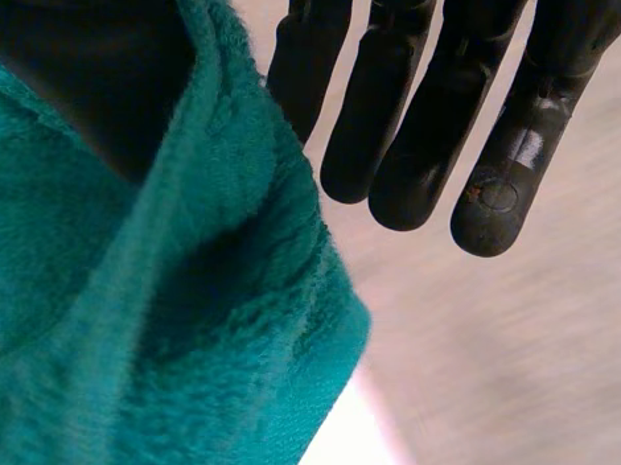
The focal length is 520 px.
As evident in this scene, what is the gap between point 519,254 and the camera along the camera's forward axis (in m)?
0.523

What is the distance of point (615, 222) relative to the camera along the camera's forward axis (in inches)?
19.06

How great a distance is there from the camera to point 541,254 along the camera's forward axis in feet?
1.685

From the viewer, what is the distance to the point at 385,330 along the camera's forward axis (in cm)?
58.7

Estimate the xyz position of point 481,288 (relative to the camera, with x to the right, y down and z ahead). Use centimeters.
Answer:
(18.0, 5.9, 54.0)

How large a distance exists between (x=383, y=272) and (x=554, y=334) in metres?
0.188

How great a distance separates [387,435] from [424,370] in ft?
0.293

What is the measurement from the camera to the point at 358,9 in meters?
0.604

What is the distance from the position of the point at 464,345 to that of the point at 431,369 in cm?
4.6

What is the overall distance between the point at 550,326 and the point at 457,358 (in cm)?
10.0

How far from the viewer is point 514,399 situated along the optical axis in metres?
0.523

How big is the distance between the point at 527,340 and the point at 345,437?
0.236 m

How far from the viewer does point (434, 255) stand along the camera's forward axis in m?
0.563

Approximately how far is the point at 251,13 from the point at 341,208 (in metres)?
0.282

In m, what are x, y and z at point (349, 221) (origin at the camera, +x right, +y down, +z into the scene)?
(0.046, -0.013, 0.608)

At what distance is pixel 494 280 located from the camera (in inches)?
21.03

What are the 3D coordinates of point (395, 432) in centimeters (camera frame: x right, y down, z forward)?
(9.6, 22.6, 58.0)

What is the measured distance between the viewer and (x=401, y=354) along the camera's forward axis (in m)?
0.579
